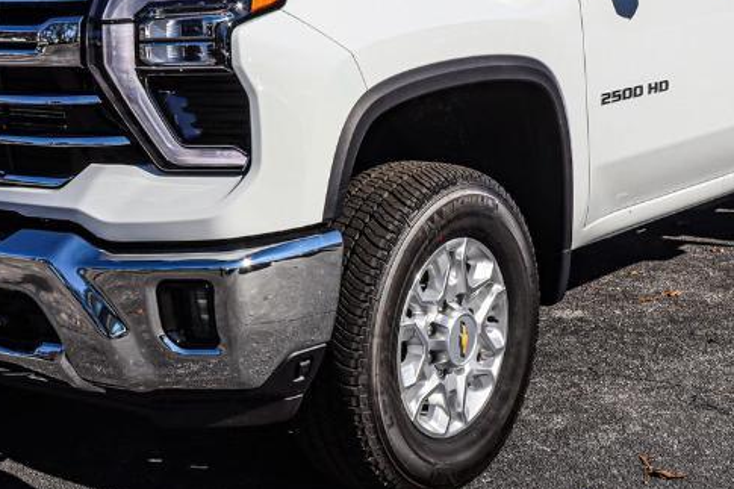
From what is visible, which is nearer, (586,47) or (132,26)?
(132,26)

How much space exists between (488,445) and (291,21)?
1.39 metres

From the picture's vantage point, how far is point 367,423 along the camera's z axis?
12.1 ft

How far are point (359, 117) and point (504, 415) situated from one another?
1.09 m

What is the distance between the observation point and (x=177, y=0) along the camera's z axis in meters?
3.29

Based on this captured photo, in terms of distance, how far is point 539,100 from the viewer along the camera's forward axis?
420 centimetres

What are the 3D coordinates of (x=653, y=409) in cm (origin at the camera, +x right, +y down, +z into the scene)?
(90, 52, 477)

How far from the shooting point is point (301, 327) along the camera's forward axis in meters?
3.46

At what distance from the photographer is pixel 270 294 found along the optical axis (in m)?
3.37

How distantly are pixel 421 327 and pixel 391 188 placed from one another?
1.29ft

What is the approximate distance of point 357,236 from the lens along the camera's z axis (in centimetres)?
363

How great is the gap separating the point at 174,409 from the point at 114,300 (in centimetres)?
33

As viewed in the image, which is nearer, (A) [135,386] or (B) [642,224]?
(A) [135,386]

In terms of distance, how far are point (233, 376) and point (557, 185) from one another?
131 cm

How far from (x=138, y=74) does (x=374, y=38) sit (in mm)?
588

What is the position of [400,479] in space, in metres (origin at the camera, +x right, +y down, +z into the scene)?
(0.08, 0.59, 3.87)

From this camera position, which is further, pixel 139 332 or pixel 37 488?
pixel 37 488

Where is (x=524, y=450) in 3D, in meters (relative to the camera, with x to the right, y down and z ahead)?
(0.46, 0.60, 4.44)

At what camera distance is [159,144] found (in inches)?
131

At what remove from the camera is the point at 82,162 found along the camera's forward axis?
3409mm

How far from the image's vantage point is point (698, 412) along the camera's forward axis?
4732 millimetres
